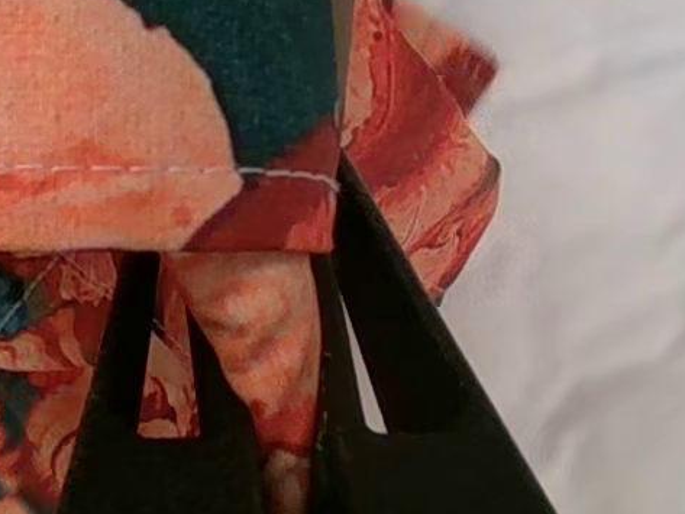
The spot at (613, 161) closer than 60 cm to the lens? Yes
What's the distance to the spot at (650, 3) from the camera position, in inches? About 17.2 in
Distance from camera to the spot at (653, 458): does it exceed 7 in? Yes
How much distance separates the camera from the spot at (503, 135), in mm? About 432 mm
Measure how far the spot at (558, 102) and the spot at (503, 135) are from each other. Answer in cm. About 2.9 cm
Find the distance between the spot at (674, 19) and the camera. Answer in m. About 0.437 m
